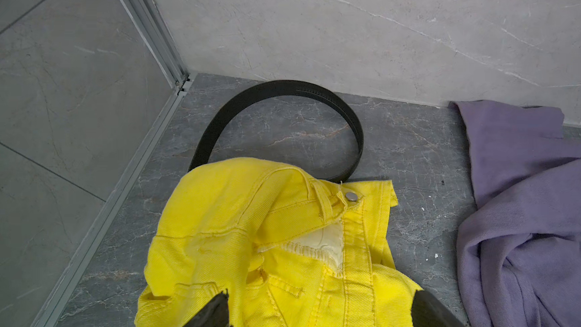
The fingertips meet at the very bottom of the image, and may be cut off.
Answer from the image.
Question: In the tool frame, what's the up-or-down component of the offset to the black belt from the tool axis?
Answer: Approximately 3.9 centimeters up.

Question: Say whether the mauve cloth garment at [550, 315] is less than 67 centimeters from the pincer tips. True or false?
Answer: True.

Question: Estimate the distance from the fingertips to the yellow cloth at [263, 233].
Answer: approx 14.9 centimeters

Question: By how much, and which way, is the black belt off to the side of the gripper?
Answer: 9.6 centimeters to the left or so.

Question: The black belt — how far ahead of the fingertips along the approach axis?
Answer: 42.1 centimeters from the fingertips.

